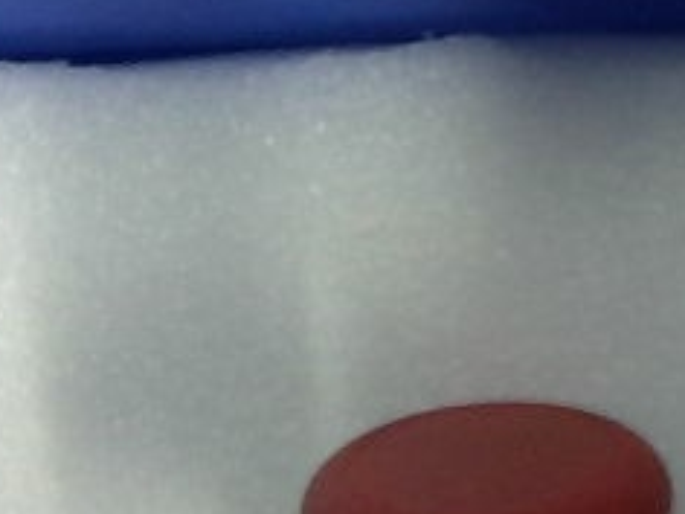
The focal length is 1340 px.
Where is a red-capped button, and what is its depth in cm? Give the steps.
Pixel: (486, 512)
Edges: (303, 512), (666, 512)
Apparent span = 666 - 303 = 363 px
Real span ≈ 4.2 cm
Depth = focal length · real span / apparent span = 1340 · 4.2 / 363 = 15.5 cm
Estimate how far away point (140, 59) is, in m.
0.18
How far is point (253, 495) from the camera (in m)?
0.18
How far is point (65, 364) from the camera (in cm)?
18.4
